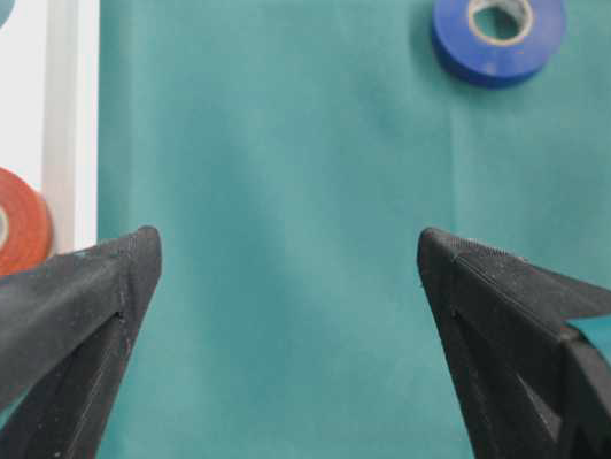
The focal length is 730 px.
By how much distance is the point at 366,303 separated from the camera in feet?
1.322

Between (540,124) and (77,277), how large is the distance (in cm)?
35.9

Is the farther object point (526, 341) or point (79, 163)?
point (79, 163)

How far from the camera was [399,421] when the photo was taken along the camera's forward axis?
1.275 ft

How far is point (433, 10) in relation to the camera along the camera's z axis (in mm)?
427

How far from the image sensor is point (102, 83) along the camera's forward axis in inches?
16.80

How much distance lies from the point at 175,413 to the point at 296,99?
19.1cm

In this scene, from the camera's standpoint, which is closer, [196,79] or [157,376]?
[157,376]

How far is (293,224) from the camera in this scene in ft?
1.351

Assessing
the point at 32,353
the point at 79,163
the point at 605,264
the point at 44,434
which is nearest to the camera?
the point at 32,353

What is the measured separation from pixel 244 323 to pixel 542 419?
28.2 cm

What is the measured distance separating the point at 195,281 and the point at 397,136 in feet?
0.470

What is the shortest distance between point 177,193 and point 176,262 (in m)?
0.040

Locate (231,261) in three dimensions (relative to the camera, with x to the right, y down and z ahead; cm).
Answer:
(-4.1, 1.8, 40.6)

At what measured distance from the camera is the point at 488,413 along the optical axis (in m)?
0.128

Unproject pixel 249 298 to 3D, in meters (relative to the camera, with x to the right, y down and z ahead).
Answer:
(-0.030, 0.038, 0.402)

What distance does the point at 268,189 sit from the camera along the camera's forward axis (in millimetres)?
416

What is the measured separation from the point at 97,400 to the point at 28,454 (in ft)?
0.048

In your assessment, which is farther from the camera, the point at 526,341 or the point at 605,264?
the point at 605,264

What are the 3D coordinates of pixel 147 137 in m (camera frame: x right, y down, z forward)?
(-0.092, -0.054, 0.420)

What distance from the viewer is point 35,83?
0.426 m

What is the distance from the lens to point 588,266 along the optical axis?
410mm

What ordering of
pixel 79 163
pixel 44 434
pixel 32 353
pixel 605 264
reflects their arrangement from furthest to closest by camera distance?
pixel 605 264 → pixel 79 163 → pixel 44 434 → pixel 32 353
